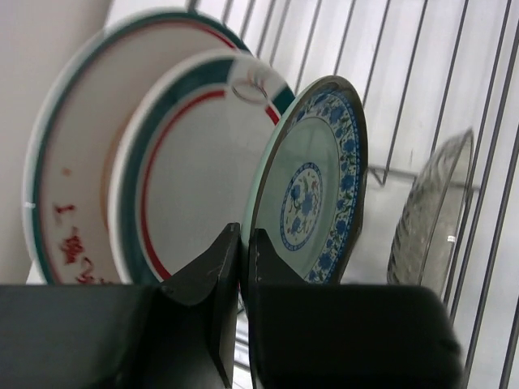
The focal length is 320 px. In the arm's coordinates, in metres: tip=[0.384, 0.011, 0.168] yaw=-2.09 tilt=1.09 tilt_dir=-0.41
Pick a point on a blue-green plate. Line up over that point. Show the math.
Blue-green plate: pixel (312, 187)
Spot straight below the gripper: (289, 247)
Gap right in the image ≈ 0.029 m
Gap up in the image ≈ 0.030 m
Image right, in the arm's axes = (cos(yaw), sin(yaw)) = (cos(-2.09), sin(-2.09)) = (-0.496, -0.868)
Image up, in the arm's axes = (-sin(yaw), cos(yaw)) = (0.868, -0.496)
Move = gap right × image right + gap up × image up = 0.029 × (-0.496, -0.868) + 0.030 × (0.868, -0.496) = (0.012, -0.040) m
New position = tip + move = (0.384, 0.011) + (0.012, -0.040) = (0.396, -0.029) m
Distance to move = √(0.012² + (-0.040)²) = 0.042 m
Lined up already (within 0.02 m)? 0.042 ≥ 0.02, so no
